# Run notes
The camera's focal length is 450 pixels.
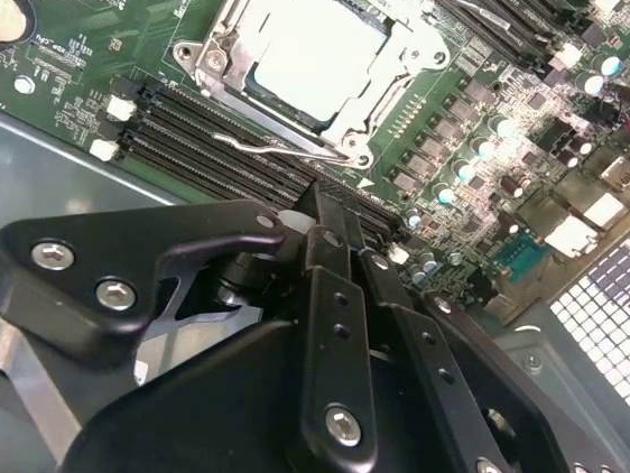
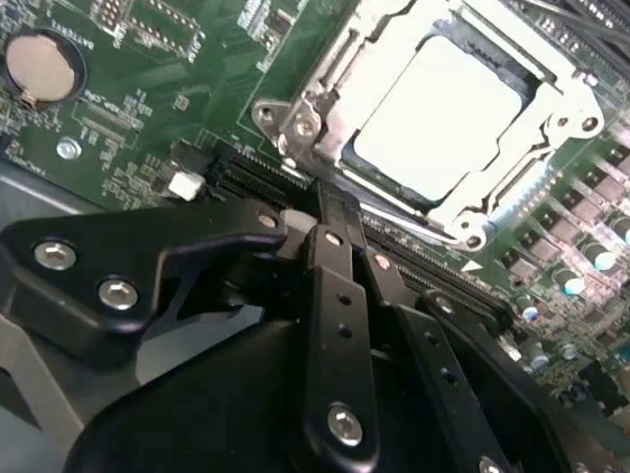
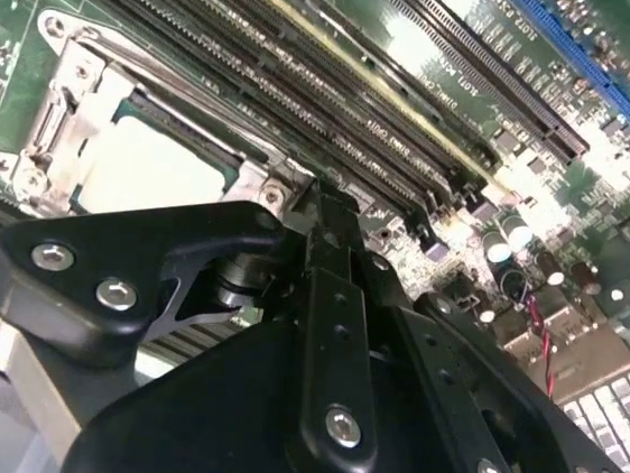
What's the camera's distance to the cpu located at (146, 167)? 144 millimeters
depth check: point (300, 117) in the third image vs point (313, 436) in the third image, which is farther point (300, 117) in the third image
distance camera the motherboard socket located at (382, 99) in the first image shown 199 millimeters
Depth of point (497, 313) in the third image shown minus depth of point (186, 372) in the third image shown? 121 millimeters
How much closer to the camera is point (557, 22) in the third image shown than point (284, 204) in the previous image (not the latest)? 51 millimeters
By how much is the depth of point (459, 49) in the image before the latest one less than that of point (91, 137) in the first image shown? 67 millimeters
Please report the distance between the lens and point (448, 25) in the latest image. 121 millimeters
